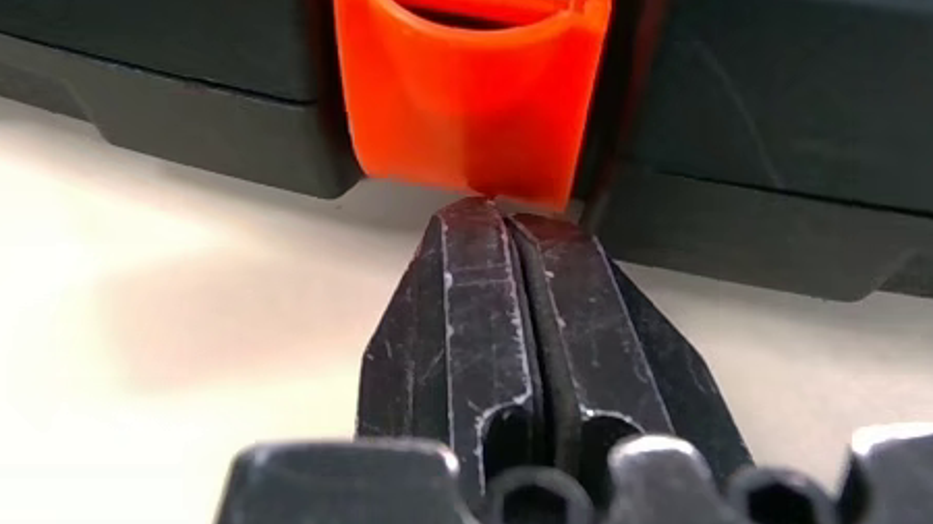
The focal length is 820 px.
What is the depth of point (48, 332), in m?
0.122
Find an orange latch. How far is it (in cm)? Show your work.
Location: (469, 96)
Opposite edges: (338, 43), (592, 83)
Size in the image = sqrt((592 - 338)^2 + (83 - 43)^2) = 257 px
Physical size: about 2.5 cm
Distance from the camera = focal length * physical size / size in the image = 820 * 2.5 / 257 = 8.0 cm
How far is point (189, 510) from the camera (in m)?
0.108
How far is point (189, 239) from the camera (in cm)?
13.0
